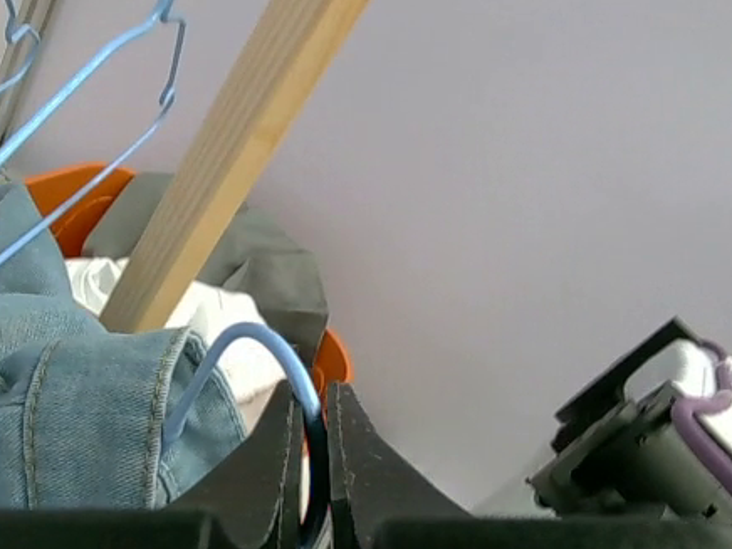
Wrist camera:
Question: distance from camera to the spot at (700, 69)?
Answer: Looks like 0.65 m.

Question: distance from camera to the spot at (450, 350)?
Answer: Looks like 0.84 m.

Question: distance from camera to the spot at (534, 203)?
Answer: Looks like 0.75 m.

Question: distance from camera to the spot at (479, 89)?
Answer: Looks like 0.72 m.

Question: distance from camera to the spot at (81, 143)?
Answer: Looks like 0.91 m.

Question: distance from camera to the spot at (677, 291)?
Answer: Looks like 0.74 m.

